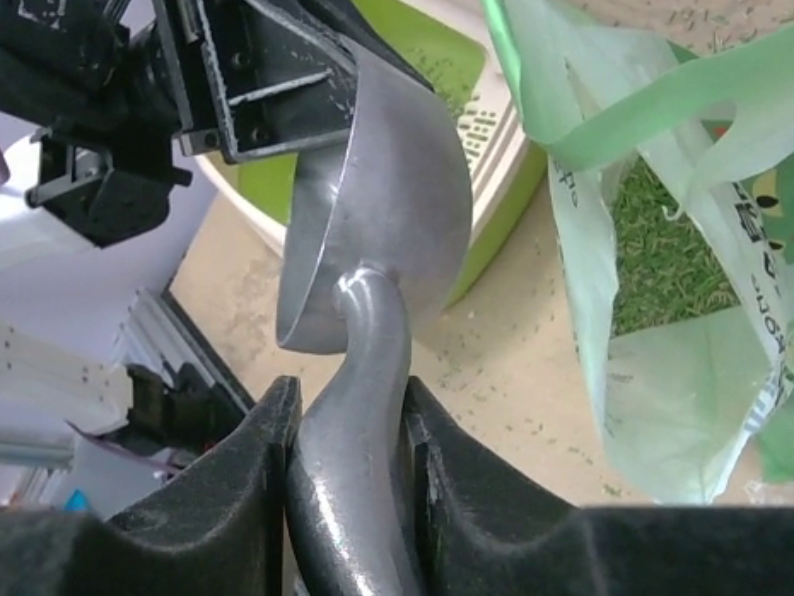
1. Robot, how far are your fingertips from the grey metal scoop? I need it in centimetres. Number only.
4.7
